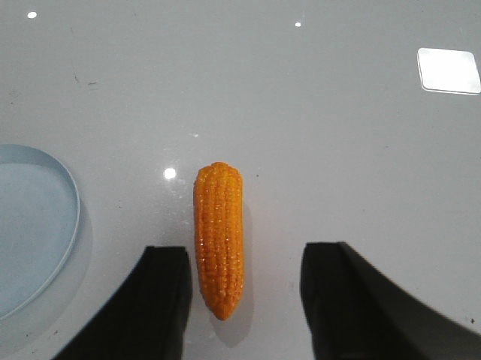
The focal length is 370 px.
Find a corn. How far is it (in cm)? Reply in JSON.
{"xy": [218, 187], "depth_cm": 32.8}
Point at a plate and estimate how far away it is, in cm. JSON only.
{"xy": [39, 194], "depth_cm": 37.3}
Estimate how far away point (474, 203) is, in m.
0.366
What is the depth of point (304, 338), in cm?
30.4
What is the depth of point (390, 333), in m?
0.076
